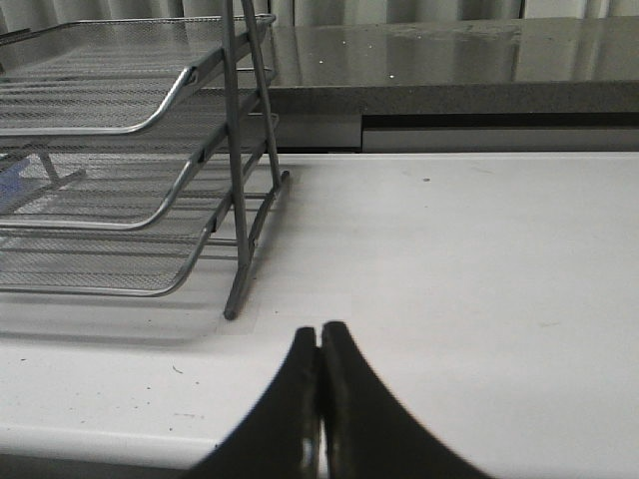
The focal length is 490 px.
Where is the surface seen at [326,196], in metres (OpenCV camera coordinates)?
(0.013, -0.038, 0.577)

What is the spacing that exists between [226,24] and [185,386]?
0.267 m

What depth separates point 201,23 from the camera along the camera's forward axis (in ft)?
2.018

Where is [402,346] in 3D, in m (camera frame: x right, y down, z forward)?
(0.063, 0.086, 0.358)

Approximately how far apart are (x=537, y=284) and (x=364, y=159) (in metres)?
0.312

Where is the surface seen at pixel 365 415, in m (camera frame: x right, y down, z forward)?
(0.008, 0.029, 0.075)

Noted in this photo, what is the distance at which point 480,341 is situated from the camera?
0.358 meters

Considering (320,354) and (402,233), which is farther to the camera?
(402,233)

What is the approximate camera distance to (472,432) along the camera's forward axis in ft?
0.963

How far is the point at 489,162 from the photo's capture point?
0.637m

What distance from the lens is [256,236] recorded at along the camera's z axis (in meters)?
0.470

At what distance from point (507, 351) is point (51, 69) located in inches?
20.20

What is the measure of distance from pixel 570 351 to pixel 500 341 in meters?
0.046

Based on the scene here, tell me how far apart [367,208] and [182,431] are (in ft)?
1.039

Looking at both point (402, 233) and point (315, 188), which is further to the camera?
point (315, 188)

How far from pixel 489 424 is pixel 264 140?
0.363m

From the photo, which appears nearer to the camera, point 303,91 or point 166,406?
point 166,406

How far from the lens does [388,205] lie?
21.70 inches

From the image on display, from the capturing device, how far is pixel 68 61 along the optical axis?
55.4 centimetres

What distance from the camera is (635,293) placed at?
0.397 meters

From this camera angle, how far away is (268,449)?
2.64 inches

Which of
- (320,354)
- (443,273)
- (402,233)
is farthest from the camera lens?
(402,233)

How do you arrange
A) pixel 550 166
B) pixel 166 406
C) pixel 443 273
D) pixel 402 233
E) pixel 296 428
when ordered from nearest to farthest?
pixel 296 428
pixel 166 406
pixel 443 273
pixel 402 233
pixel 550 166
